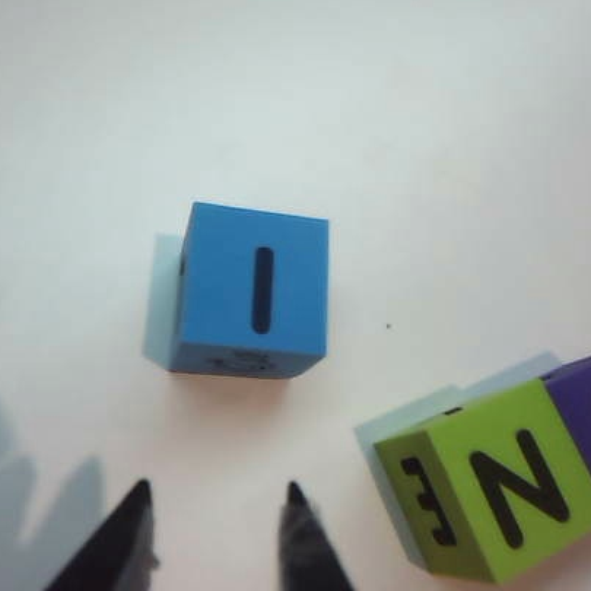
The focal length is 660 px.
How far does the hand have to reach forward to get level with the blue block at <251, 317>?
around 11.6 centimetres

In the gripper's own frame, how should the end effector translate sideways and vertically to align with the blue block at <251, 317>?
0.2 centimetres to the left / 4.9 centimetres down

